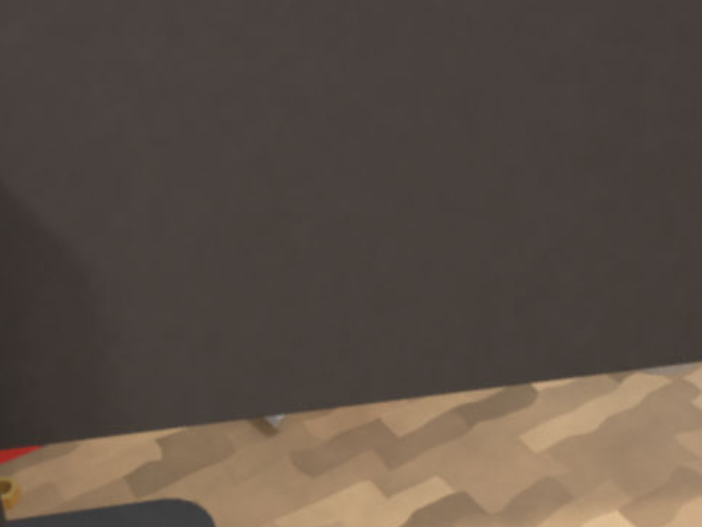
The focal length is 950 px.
Looking at point (x=309, y=458) and point (x=52, y=24), what sits nearer the lens is point (x=52, y=24).
Seen from the camera, point (x=196, y=109) lies at a depth of 286 millimetres.
Comparing how far point (x=514, y=353) and point (x=27, y=363) are from the camera, the farther is point (x=514, y=353).
In this image, the depth of point (x=9, y=476) is roughly 503 millimetres.
The distance separating point (x=52, y=24) and point (x=309, y=458) is roughly 329 millimetres.
